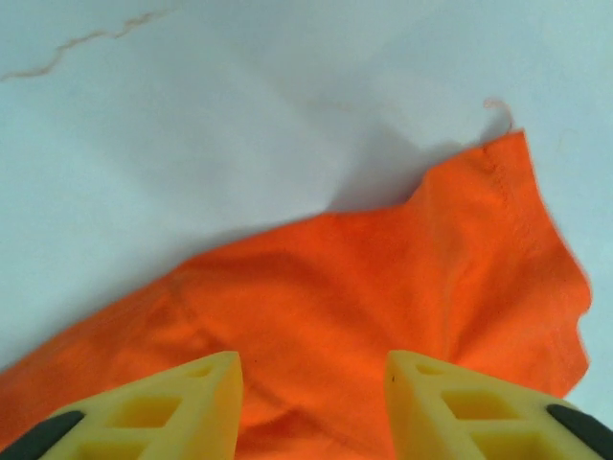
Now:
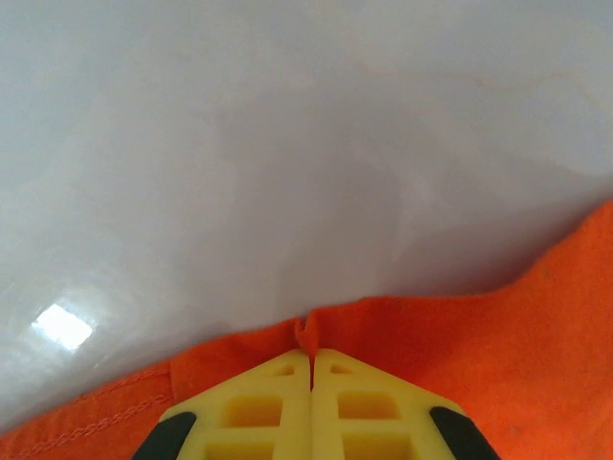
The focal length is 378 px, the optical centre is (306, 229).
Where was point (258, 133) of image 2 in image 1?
[230, 136]
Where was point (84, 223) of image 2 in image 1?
[125, 192]
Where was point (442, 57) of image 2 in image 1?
[325, 96]
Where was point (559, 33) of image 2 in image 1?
[381, 85]
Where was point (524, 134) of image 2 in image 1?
[371, 135]
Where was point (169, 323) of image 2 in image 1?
[178, 254]
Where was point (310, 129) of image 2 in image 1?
[259, 134]
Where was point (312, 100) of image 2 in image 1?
[259, 118]
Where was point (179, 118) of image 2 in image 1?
[185, 128]
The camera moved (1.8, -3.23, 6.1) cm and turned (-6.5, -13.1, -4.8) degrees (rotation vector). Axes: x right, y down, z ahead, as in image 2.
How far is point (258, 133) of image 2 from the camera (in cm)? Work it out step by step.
Match in image 1: (230, 136)
Lens distortion: small
With the camera's turn undone = (230, 136) rotated by (6.5, 13.1, 4.8) degrees = (326, 88)
Disparity in x = 326 − 258 = 68 px
Pixels from centre = 326 − 306 = 20 px
Depth = (focal length × move right − pixels from centre × move ahead) / disparity = (378 × 1.8 − 20 × 6.1) / 68 = (680.4 − 122) / 68 = 558.4 / 68 = 8.2 cm
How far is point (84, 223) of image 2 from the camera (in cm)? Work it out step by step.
Match in image 1: (125, 192)
Lens distortion: small
With the camera's turn undone = (125, 192) rotated by (6.5, 13.1, 4.8) degrees = (225, 142)
Disparity in x = 225 − 84 = 141 px
Pixels from centre = 225 − 306 = -81 px
Depth = (focal length × move right − pixels from centre × move ahead) / disparity = (378 × 1.8 − (-81) × 6.1) / 141 = (680.4 − (-494.1)) / 141 = 1174.5 / 141 = 8.3 cm
